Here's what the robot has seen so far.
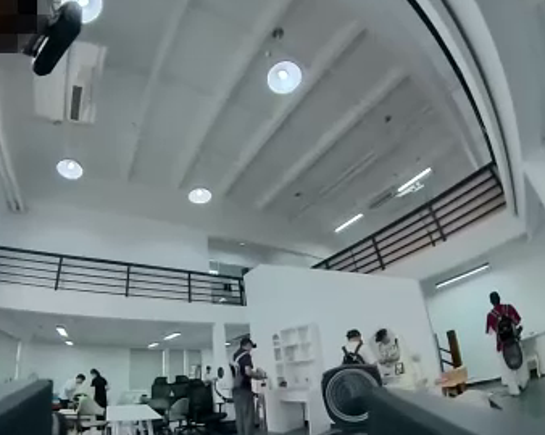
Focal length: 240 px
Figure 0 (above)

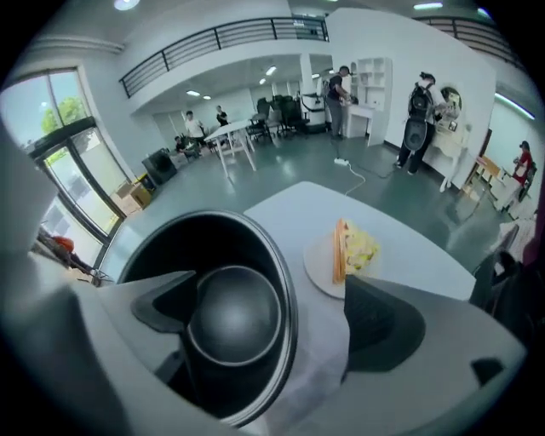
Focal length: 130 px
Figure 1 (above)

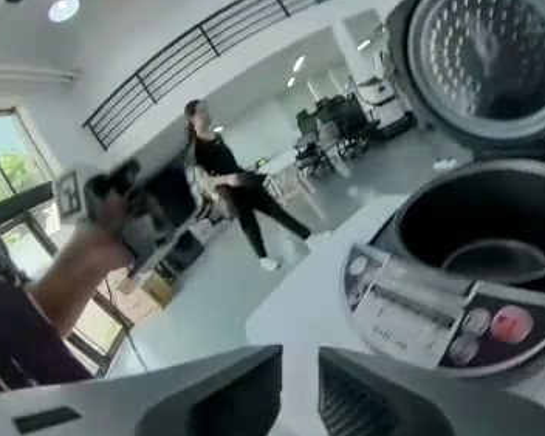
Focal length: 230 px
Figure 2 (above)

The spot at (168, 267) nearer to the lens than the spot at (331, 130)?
No
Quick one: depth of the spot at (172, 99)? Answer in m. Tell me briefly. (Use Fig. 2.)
That's 4.15 meters.
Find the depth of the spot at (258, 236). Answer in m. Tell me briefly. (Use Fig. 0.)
The spot at (258, 236) sits about 7.96 meters away.
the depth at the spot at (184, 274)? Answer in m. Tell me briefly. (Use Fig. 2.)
I'd estimate 4.21 meters.
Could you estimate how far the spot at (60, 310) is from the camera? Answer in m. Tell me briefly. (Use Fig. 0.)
It's 3.18 meters away.
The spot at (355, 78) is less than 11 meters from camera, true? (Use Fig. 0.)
Yes
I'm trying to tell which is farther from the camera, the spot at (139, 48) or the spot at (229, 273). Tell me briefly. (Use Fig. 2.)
The spot at (139, 48), it's more distant.
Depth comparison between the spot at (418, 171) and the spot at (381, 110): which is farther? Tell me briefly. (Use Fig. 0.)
Farther: the spot at (418, 171)
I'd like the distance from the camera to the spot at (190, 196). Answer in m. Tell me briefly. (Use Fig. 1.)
Roughly 2.03 meters from the viewpoint.
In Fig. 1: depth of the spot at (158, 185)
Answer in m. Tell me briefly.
About 2.96 meters from the camera.
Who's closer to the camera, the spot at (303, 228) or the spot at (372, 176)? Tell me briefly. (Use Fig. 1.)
It looks like the spot at (303, 228) is nearer.
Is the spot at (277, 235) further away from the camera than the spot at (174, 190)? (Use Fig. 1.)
No
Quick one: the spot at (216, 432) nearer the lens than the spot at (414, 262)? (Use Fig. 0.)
Yes
